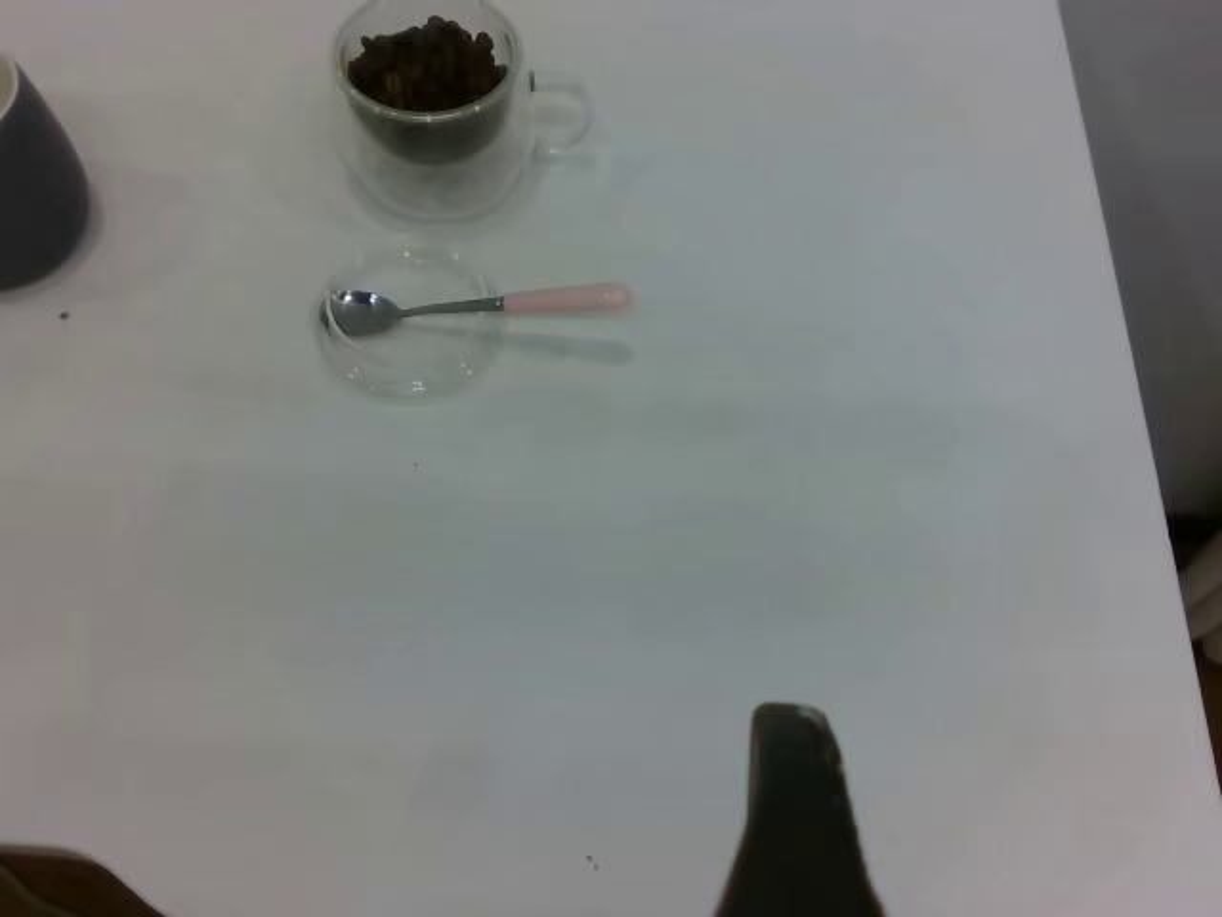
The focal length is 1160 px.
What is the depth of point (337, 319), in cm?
54.5
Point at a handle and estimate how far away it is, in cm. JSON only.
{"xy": [596, 297], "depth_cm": 55.4}
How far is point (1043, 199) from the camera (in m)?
0.60
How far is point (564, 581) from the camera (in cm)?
48.8
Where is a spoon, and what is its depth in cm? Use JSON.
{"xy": [363, 314], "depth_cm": 54.7}
